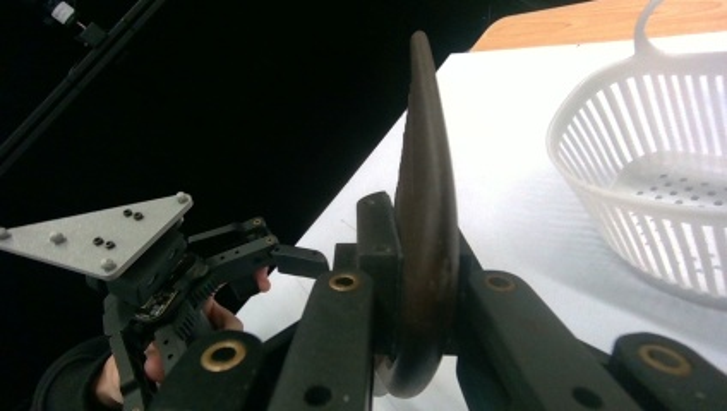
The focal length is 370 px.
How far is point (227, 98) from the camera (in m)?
1.054
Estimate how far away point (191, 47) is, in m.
0.966
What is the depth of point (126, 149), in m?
0.954
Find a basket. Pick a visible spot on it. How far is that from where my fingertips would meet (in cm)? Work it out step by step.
Where the fingertips would meet: at (392, 233), depth ≈ 11.2 cm
Basket: at (652, 172), depth ≈ 25.8 cm
Ahead = object depth - fingertip depth = 25.8 - 11.2 = 14.6 cm
Right of the fingertips ≈ 19.4 cm
Down from the fingertips ≈ -3.2 cm
Distance = √(ahead² + right² + down²) = √(14.6² + 19.4² + (-3.2)²) = 24.5 cm
